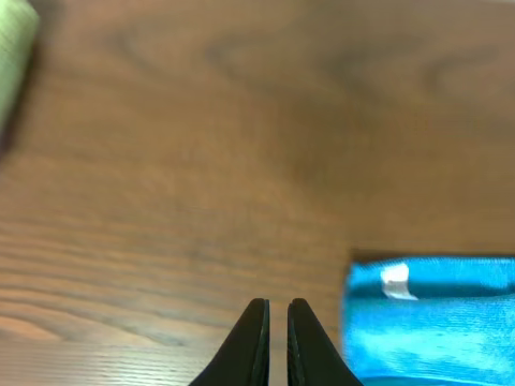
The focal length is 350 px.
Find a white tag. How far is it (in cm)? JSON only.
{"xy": [396, 272], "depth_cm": 29.3}
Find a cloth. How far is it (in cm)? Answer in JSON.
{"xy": [482, 321], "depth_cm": 28.1}
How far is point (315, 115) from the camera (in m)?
0.311
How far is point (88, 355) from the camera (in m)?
0.264
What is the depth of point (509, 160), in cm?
32.1
